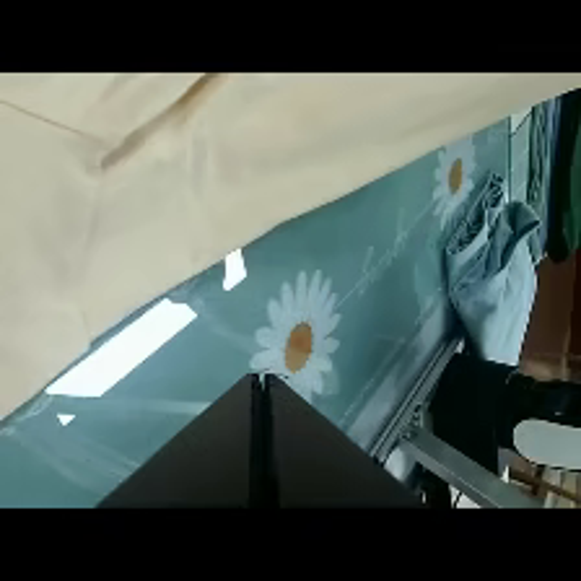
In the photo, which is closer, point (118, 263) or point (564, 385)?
point (118, 263)

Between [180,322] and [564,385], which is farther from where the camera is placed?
[564,385]

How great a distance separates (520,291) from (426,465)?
30.0 centimetres

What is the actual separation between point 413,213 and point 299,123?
0.223m

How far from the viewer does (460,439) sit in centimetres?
70.2

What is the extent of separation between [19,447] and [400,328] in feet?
1.382

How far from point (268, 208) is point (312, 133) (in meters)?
0.067

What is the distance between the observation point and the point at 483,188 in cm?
75.4

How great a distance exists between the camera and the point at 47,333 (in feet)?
0.957

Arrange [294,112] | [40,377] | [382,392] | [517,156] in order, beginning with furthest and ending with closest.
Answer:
[517,156] > [382,392] > [294,112] > [40,377]

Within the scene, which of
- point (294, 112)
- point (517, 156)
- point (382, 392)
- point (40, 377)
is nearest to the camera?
point (40, 377)

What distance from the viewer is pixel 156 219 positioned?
334mm

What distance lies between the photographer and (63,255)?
291 millimetres

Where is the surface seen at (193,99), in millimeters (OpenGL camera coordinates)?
(-42, 109, -339)

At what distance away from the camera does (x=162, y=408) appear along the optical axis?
363 millimetres

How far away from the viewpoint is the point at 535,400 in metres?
0.659

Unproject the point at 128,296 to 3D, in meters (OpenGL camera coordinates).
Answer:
(-0.075, 0.002, -0.328)

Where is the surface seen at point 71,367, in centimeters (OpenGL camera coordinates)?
(-9.8, -3.3, -30.6)

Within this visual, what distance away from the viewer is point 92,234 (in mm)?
302

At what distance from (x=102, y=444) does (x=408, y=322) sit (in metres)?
0.392

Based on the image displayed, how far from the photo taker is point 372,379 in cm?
59.3

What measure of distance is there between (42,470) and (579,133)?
0.968 m

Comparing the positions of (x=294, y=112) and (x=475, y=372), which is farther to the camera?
(x=475, y=372)
